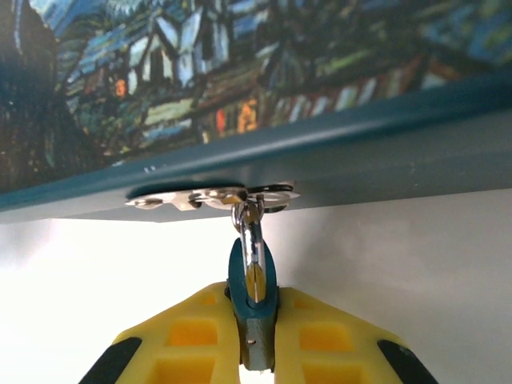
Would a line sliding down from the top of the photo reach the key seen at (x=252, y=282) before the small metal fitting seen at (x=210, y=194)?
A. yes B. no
B

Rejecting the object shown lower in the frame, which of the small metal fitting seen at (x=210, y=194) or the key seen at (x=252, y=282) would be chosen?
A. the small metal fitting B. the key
A

